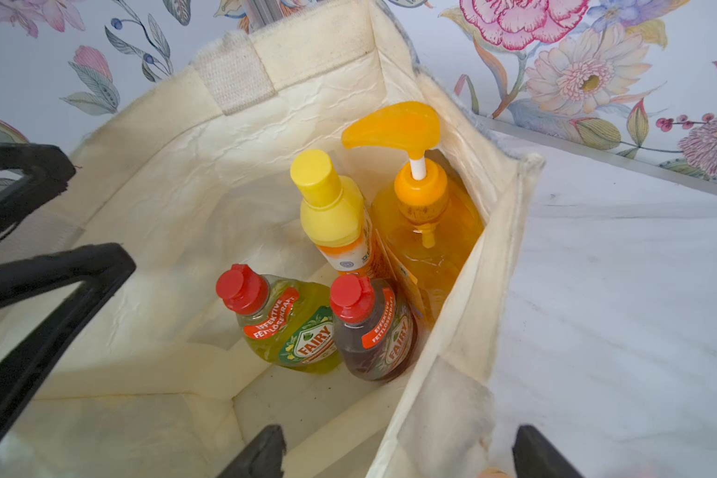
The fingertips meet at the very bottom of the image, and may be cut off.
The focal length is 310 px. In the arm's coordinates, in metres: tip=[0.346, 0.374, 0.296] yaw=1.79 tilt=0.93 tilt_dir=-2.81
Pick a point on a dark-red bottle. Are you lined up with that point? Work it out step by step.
Dark-red bottle: pixel (375, 326)
Spot straight below the gripper: (412, 443)
Gap right in the image ≈ -0.034 m
Gap up in the image ≈ 0.067 m
Image right, in the arm's axes = (cos(yaw), sin(yaw)) = (cos(1.79), sin(1.79)) = (-0.217, 0.976)
Image up, in the arm's axes = (-sin(yaw), cos(yaw)) = (-0.976, -0.217)
Move = gap right · image right + gap up · image up = -0.034 · (-0.217, 0.976) + 0.067 · (-0.976, -0.217) = (-0.058, -0.048) m
Goal = tip + move = (0.346, 0.374) + (-0.058, -0.048) = (0.288, 0.326) m
Distance to move = √((-0.058)² + (-0.048)²) = 0.075 m
Lined up (within 0.02 m)? 0.075 ≥ 0.02, so no
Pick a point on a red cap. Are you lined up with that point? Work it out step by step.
Red cap: pixel (241, 287)
Spot straight below the gripper: (412, 443)
Gap right in the image ≈ -0.118 m
Gap up in the image ≈ 0.085 m
Image right, in the arm's axes = (cos(yaw), sin(yaw)) = (cos(1.79), sin(1.79)) = (-0.217, 0.976)
Image up, in the arm's axes = (-sin(yaw), cos(yaw)) = (-0.976, -0.217)
Move = gap right · image right + gap up · image up = -0.118 · (-0.217, 0.976) + 0.085 · (-0.976, -0.217) = (-0.057, -0.134) m
Goal = tip + move = (0.346, 0.374) + (-0.057, -0.134) = (0.289, 0.240) m
Distance to move = √((-0.057)² + (-0.134)²) = 0.146 m
Lined up (within 0.02 m)? 0.146 ≥ 0.02, so no
